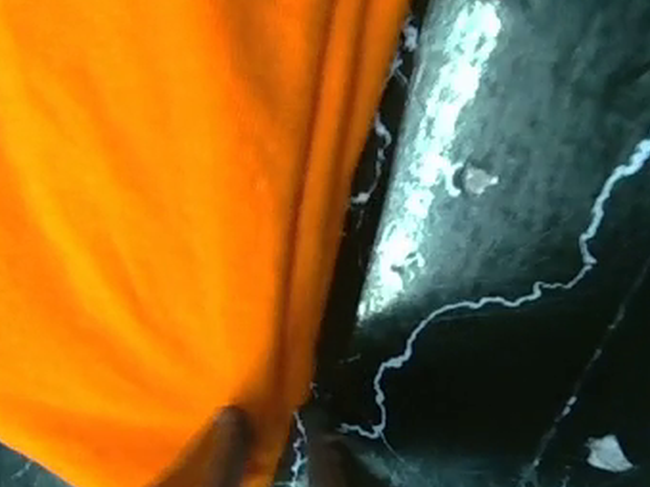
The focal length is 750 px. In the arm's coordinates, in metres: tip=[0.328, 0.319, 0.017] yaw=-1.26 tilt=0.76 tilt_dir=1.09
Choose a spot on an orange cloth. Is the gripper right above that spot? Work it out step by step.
Orange cloth: pixel (33, 114)
Going straight down, the gripper lands at: (273, 426)
Error right in the picture ≈ -0.050 m
Error up in the picture ≈ 0.058 m
Picture right, in the arm's axes = (cos(yaw), sin(yaw)) = (cos(-1.26), sin(-1.26)) = (0.306, -0.952)
Picture up, in the arm's axes = (-sin(yaw), cos(yaw)) = (0.952, 0.306)
Move = error right × picture right + error up × picture up = -0.050 × (0.306, -0.952) + 0.058 × (0.952, 0.306) = (0.040, 0.065) m
Target = tip + move = (0.328, 0.319) + (0.040, 0.065) = (0.368, 0.384) m
Length of the move = √(0.040² + 0.065²) = 0.076 m
Lined up (within 0.02 m)? 0.076 ≥ 0.02, so no
